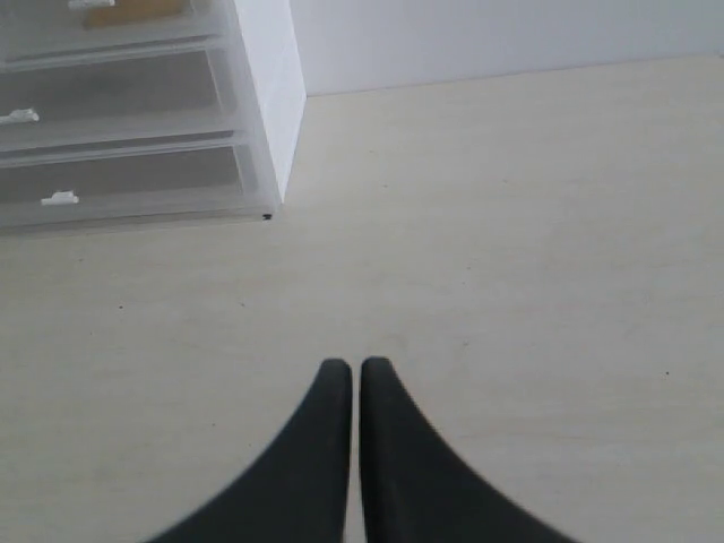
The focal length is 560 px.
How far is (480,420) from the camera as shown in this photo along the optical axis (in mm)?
292

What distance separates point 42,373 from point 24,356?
0.03 metres

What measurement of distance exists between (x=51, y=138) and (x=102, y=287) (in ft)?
0.41

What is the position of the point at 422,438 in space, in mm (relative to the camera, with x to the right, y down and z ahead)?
(10, 29, 85)

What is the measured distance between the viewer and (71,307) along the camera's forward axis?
0.41 m

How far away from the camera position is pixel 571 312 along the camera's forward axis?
13.59 inches

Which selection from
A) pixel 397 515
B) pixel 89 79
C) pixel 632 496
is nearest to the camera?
pixel 397 515

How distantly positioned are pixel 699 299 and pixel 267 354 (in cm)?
26.7

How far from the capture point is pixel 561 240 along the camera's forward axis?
1.324 ft

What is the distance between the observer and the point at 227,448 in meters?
0.30

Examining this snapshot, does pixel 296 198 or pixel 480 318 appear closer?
pixel 480 318

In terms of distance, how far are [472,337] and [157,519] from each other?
19.5 centimetres

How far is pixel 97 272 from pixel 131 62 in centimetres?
16.1

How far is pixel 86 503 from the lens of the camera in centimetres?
28.3

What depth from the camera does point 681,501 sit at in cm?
24.7

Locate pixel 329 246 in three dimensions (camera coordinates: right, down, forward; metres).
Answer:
(-0.023, -0.002, 0.431)

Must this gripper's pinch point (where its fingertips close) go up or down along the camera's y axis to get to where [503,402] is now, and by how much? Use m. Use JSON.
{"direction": "down", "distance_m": 0.050}

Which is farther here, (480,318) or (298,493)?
(480,318)

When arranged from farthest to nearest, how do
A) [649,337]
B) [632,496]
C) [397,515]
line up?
[649,337] > [632,496] > [397,515]

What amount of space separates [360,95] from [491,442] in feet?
1.56

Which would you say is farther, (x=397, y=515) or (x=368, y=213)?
(x=368, y=213)

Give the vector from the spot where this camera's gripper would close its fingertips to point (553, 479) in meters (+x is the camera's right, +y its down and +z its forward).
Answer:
(0.091, 0.076, 0.142)

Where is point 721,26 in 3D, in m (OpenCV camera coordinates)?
(0.395, -0.242, 0.613)

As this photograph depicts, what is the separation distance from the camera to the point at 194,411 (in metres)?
0.32

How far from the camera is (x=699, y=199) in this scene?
42.3 cm

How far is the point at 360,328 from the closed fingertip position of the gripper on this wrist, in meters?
0.24

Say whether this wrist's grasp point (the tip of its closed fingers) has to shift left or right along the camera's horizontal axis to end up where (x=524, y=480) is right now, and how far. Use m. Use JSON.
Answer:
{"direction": "right", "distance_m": 0.078}
